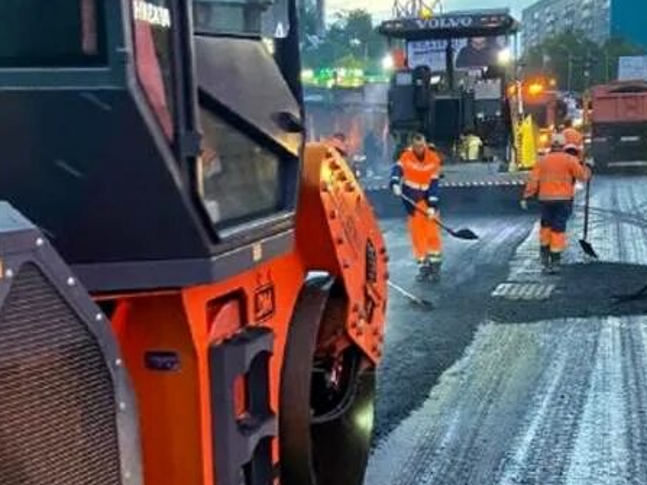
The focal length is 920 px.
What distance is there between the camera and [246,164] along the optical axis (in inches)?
113

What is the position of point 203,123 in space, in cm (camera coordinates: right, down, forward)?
(-34, -33, 258)

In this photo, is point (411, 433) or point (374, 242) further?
point (411, 433)

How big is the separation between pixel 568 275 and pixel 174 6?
24.4 ft

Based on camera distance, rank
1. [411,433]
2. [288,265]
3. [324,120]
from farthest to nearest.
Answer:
[324,120], [411,433], [288,265]

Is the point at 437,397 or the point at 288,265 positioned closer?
the point at 288,265

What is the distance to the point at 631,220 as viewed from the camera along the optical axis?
13094 millimetres

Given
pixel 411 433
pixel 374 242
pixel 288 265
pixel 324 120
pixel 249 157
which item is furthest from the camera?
pixel 324 120

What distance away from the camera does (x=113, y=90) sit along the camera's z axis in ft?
7.05

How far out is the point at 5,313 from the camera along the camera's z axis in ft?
6.18

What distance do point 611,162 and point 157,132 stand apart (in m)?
21.9

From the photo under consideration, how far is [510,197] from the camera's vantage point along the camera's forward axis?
13760mm

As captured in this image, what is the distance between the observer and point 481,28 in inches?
621

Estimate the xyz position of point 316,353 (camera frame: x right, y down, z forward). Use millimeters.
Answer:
(-29, 457, 3822)

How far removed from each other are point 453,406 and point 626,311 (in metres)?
2.89

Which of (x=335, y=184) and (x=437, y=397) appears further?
(x=437, y=397)

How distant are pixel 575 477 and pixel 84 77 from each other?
3.14 metres

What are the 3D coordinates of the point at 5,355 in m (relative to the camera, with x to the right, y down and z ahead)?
(-0.64, 0.23, 1.89)

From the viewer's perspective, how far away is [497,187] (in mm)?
13808

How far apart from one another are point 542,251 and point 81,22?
8.13 meters

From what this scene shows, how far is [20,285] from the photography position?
1.92 m

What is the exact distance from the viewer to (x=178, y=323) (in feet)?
8.68

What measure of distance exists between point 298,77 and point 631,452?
2.68 metres
